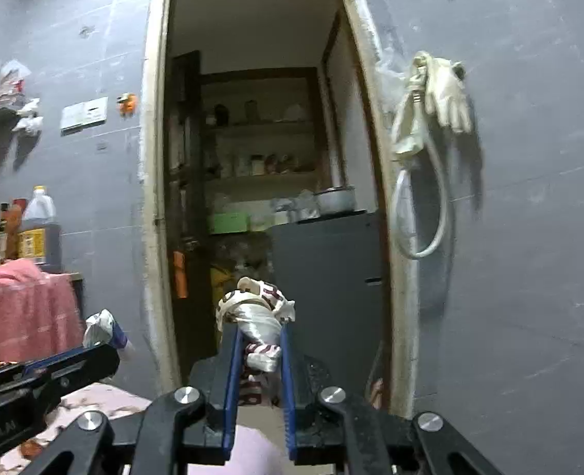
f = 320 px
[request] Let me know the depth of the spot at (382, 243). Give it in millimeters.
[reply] Approximately 989 mm.
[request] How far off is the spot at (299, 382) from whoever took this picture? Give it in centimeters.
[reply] 8.3 cm.
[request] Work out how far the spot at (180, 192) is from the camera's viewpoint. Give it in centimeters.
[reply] Somewhere near 163.9 cm.
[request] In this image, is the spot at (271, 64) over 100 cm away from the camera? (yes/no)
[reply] Yes
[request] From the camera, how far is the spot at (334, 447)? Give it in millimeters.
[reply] The spot at (334, 447) sits about 63 mm away.
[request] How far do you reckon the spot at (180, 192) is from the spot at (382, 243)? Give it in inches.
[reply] Estimated: 44.7 in.
